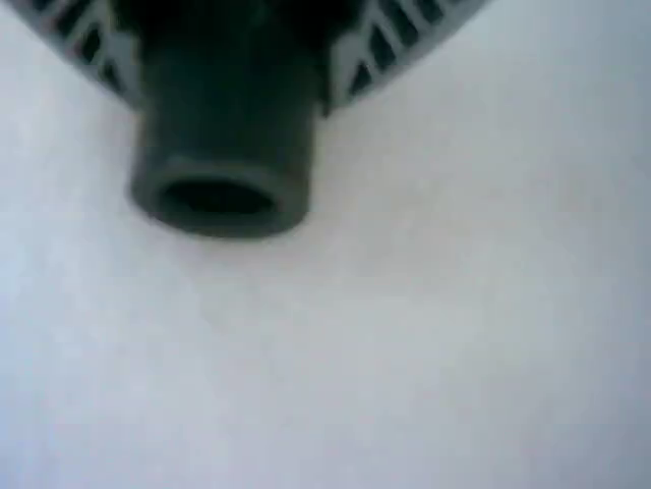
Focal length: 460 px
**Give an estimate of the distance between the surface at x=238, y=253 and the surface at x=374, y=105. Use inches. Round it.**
2

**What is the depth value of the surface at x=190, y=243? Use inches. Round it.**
5

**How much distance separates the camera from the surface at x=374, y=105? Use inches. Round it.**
5

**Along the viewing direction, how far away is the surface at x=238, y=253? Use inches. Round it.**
5

